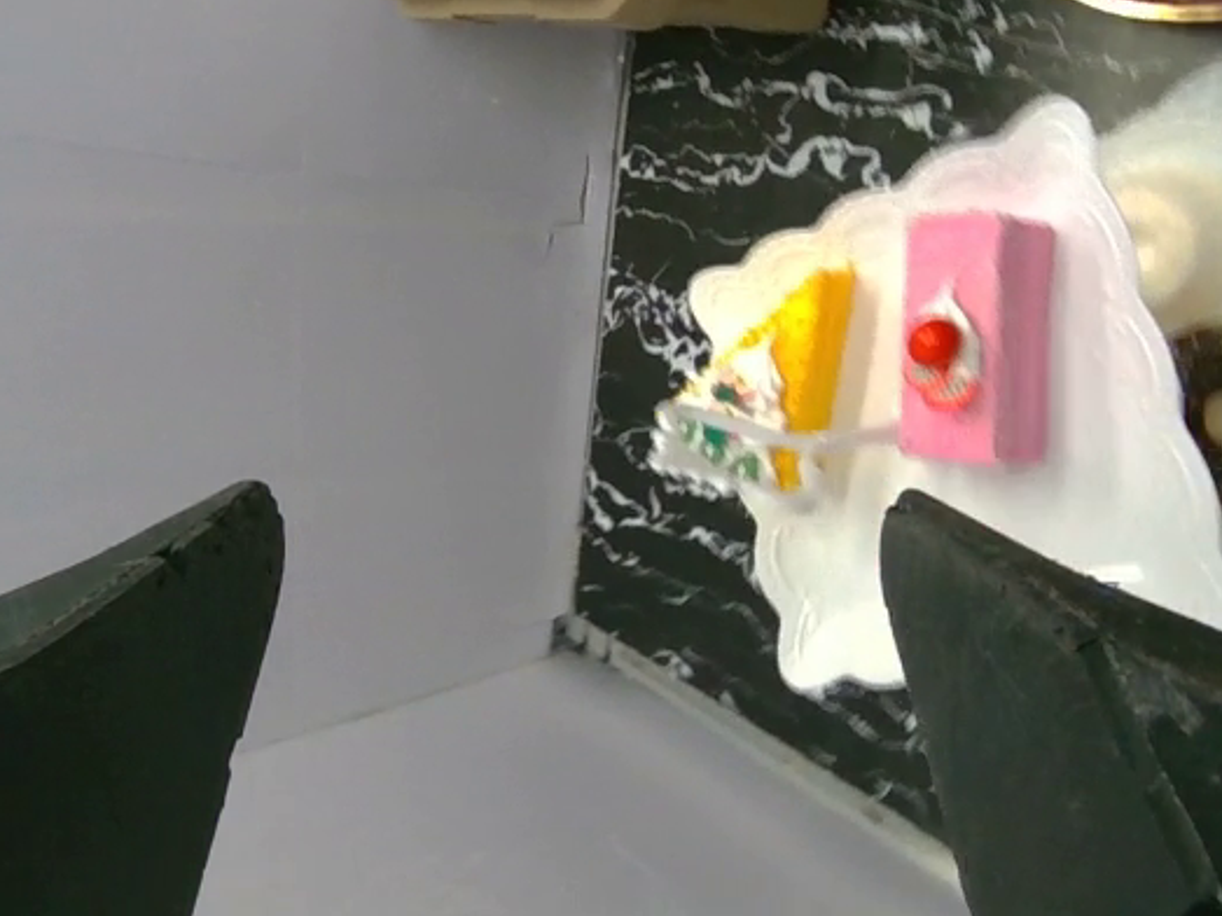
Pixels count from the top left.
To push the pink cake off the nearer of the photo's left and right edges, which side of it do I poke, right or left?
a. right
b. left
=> b.
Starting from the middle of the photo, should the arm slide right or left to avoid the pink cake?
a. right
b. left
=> b.
